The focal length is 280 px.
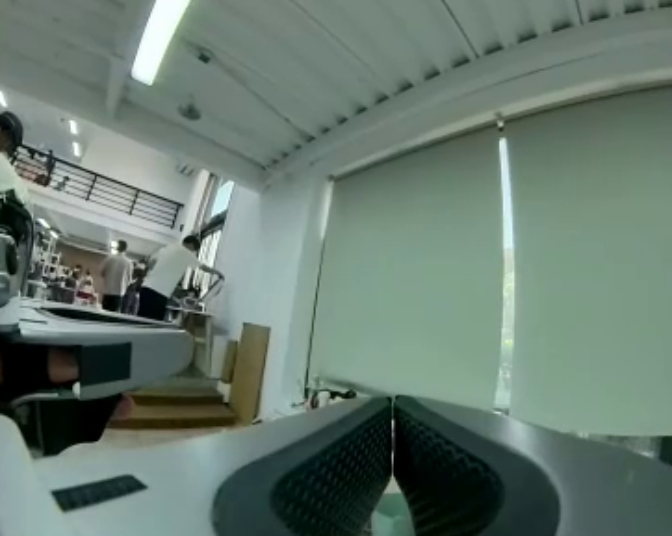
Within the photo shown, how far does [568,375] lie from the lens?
1008mm

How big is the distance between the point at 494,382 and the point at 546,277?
2.075 feet

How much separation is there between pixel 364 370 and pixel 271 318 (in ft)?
3.731

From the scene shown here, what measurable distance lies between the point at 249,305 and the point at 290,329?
0.885m

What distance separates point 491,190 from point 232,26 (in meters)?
2.034

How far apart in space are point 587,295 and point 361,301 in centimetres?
152.5

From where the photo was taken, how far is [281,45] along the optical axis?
5.433 ft

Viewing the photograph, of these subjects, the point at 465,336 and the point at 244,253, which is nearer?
the point at 465,336

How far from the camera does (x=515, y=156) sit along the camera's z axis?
56.21 inches

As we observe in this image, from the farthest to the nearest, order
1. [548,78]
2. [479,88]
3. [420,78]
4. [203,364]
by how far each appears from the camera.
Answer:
[203,364]
[420,78]
[479,88]
[548,78]

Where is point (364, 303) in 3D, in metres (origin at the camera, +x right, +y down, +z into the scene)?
(0.215, 0.271, 2.124)

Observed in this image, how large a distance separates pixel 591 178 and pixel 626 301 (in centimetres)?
67.6

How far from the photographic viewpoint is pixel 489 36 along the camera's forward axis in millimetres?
1250

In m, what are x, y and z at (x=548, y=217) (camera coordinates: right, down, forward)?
(1.131, -0.273, 1.224)

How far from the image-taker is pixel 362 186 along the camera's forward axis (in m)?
2.436

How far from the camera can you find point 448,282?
162.2 centimetres

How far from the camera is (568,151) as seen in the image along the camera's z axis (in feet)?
3.853

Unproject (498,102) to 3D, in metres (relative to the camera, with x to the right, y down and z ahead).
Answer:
(0.998, -1.068, 1.429)

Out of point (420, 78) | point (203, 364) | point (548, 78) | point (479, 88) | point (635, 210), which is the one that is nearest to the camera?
point (635, 210)

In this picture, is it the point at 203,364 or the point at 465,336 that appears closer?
the point at 465,336

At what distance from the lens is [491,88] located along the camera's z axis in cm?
146.6

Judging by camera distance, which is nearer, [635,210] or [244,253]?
[635,210]

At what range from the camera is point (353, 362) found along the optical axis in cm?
208.0
